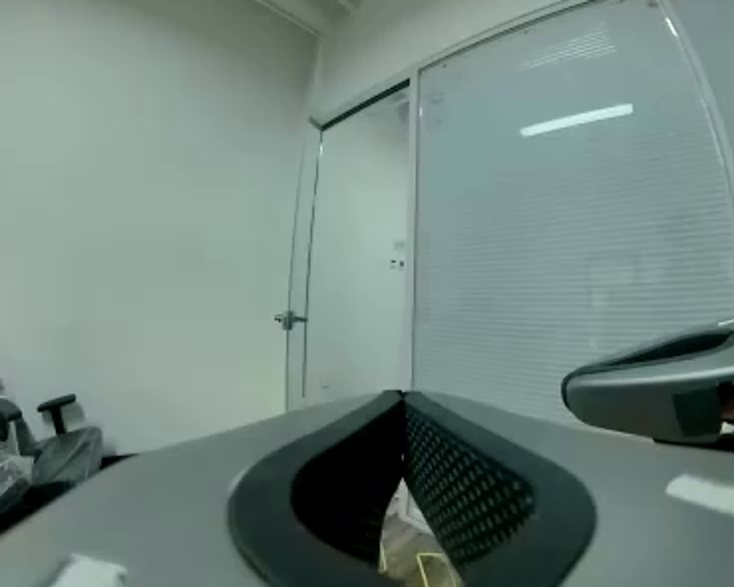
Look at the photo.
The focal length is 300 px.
lens-to-door near (357, 257) distance:
161cm
point (285, 56) observed depth:
192cm
point (420, 367) range from camera:
127cm
estimated 3D distance, point (303, 30) to the door near (357, 257):
214cm
further back: point (142, 154) or point (577, 82):
point (142, 154)
point (303, 30) range from camera:
199cm
viewer distance to point (420, 24):
128cm
d(point (400, 34), point (142, 154)):
165cm
